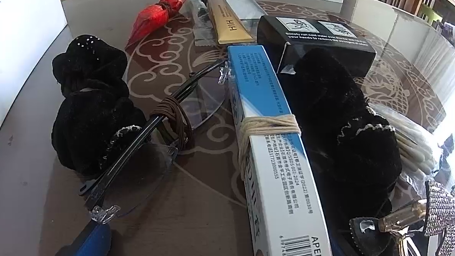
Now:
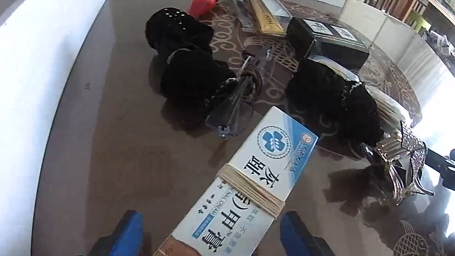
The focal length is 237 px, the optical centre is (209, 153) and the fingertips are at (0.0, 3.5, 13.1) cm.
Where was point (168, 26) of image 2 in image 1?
[68, 62]
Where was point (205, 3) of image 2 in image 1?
[152, 18]
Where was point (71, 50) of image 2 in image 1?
[2, 100]
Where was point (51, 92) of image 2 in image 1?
out of view
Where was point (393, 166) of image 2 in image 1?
[409, 239]
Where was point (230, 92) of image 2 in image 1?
[126, 148]
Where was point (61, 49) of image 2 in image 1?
out of view
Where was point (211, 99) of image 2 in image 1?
[103, 160]
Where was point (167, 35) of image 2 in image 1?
[68, 73]
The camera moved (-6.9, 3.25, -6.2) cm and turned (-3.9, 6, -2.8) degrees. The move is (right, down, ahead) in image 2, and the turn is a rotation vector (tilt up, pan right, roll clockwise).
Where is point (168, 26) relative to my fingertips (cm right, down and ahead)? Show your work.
Same point in image 1: (68, 62)
Lens distortion: too large to triangulate
Depth ≈ 19.1 cm
Right of the camera ≈ -3.7 cm
Down from the camera ≈ -11.4 cm
From the fingertips = (right, down, depth) − fingertips = (-3.7, -11.4, 19.1) − (0.0, 3.5, 13.1) = (-3.7, -14.9, 6.0) cm
Between the fingers? no
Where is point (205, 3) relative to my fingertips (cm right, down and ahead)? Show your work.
Same point in image 1: (152, 18)
Lens distortion: too large to triangulate
Depth ≈ 25.3 cm
Right of the camera ≈ -0.4 cm
Down from the camera ≈ -18.6 cm
From the fingertips = (right, down, depth) − fingertips = (-0.4, -18.6, 25.3) − (0.0, 3.5, 13.1) = (-0.4, -22.1, 12.2) cm
Between the fingers? no
